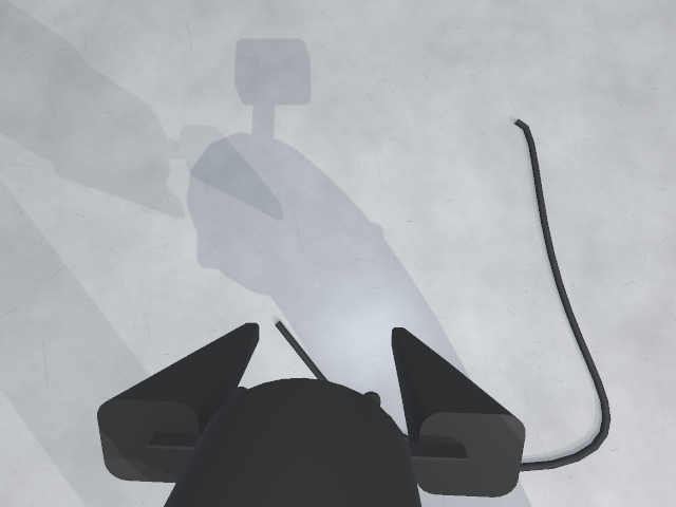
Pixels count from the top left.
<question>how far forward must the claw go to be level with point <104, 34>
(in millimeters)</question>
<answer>175 mm from the fingertips.</answer>
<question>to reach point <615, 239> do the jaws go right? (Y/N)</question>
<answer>Y.</answer>
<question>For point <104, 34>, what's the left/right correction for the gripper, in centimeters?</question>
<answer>I'd say 19 cm to the left.</answer>
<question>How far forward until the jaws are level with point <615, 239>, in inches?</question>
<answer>4 in in the pointing direction.</answer>
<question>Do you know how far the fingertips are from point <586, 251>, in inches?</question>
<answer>Point <586, 251> is 8 in away.</answer>
